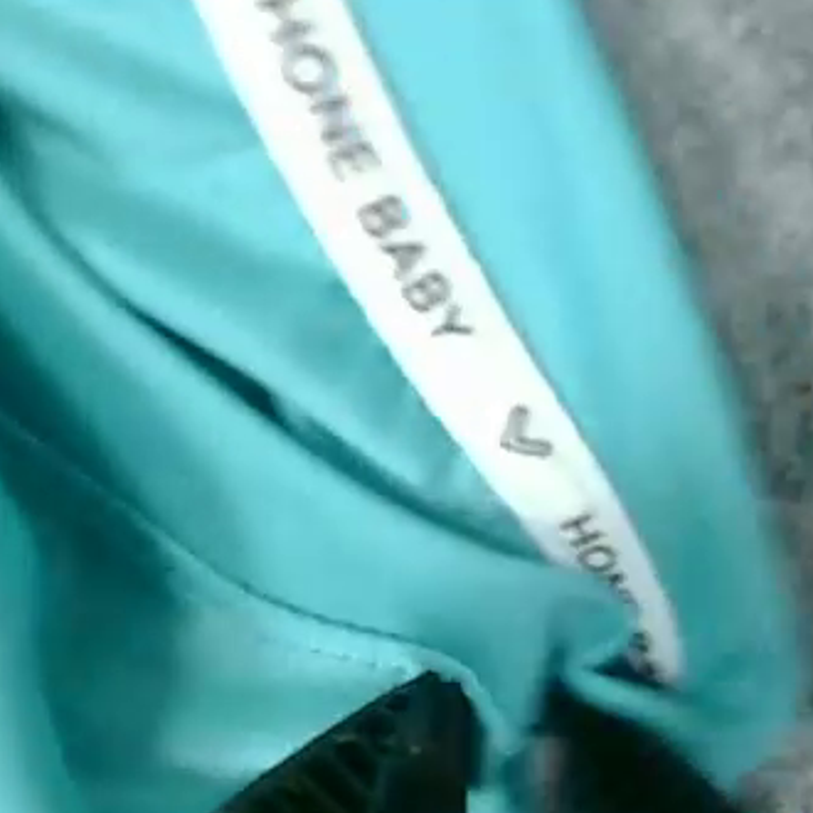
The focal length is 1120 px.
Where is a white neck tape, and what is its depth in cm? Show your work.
Position in the image: (439, 326)
Endpoints: (392, 354), (496, 297)
Size in the image = √((496 - 392)² + (354 - 297)²) = 119 px
Physical size ≈ 1.1 cm
Depth = focal length × physical size / size in the image = 1120 × 1.1 / 119 = 10.4 cm
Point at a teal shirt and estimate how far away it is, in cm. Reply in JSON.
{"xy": [144, 553], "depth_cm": 11.7}
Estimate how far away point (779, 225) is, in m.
0.093
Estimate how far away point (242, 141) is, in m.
0.092
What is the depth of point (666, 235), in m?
0.092
